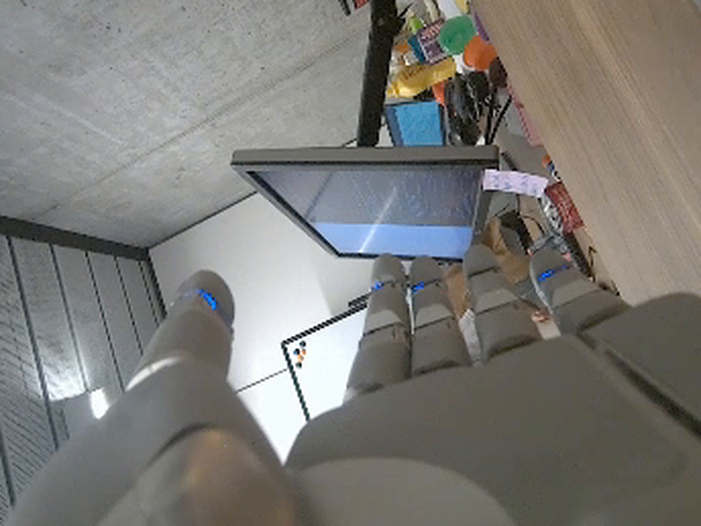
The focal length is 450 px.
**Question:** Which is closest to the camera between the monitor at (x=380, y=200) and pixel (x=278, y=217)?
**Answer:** the monitor at (x=380, y=200)

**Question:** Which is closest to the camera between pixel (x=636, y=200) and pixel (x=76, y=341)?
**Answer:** pixel (x=636, y=200)

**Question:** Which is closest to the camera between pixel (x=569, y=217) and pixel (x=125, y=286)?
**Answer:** pixel (x=569, y=217)

